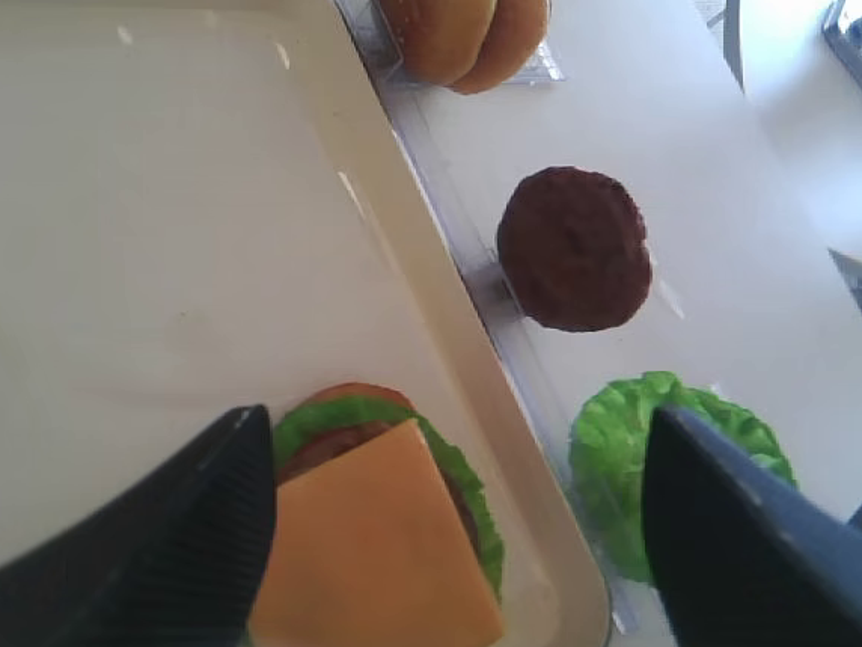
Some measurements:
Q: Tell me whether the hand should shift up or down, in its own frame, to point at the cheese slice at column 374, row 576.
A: down
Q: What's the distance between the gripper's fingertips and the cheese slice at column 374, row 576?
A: 6.2 in
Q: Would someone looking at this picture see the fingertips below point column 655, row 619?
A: no
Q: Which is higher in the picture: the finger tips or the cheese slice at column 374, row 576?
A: the finger tips
